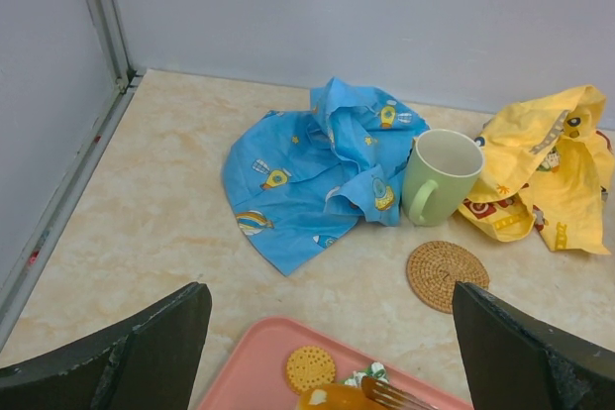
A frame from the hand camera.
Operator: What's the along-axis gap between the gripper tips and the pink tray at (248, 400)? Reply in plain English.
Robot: Looking down the gripper's axis, the fingertips are behind the pink tray at (248, 400) by 5.5 cm.
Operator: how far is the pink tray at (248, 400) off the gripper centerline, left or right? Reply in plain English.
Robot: The lateral shift required before the jaws line up with the pink tray at (248, 400) is 7.4 cm to the left.
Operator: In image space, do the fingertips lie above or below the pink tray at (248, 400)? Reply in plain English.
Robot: The fingertips appear above the pink tray at (248, 400) in the picture.
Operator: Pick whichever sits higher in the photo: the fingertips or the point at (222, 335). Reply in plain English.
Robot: In the photo, the fingertips appear higher than the point at (222, 335).
